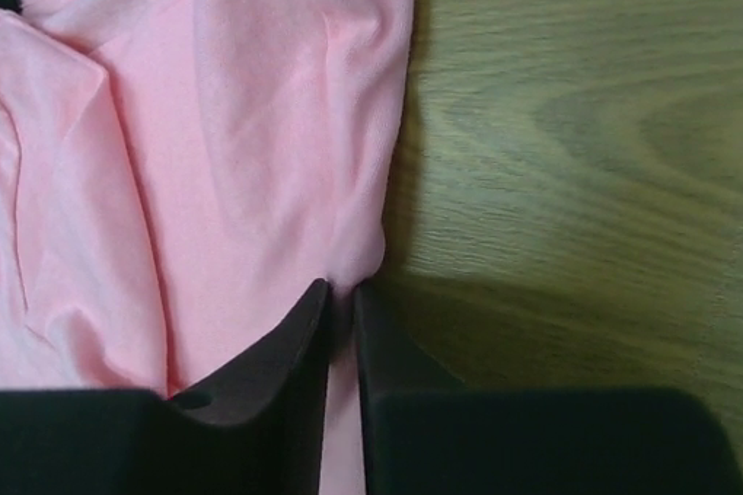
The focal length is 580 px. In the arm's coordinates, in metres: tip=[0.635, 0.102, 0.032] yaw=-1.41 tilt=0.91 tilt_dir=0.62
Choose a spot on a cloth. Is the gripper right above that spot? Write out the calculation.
Cloth: at (147, 155)
Going straight down, the gripper lands at: (342, 292)
Offset right in the picture: about -0.073 m
Offset up in the picture: about 0.037 m
Picture right, in the arm's axes = (cos(yaw), sin(yaw)) = (cos(-1.41), sin(-1.41)) = (0.160, -0.987)
Picture up, in the arm's axes = (-sin(yaw), cos(yaw)) = (0.987, 0.160)
Move = offset right * picture right + offset up * picture up = -0.073 * (0.160, -0.987) + 0.037 * (0.987, 0.160) = (0.025, 0.078) m
New position = tip + move = (0.635, 0.102) + (0.025, 0.078) = (0.660, 0.180) m
Length of the move = sqrt(0.025^2 + 0.078^2) = 0.082 m
Lined up (within 0.02 m)? 0.082 >= 0.02, so no
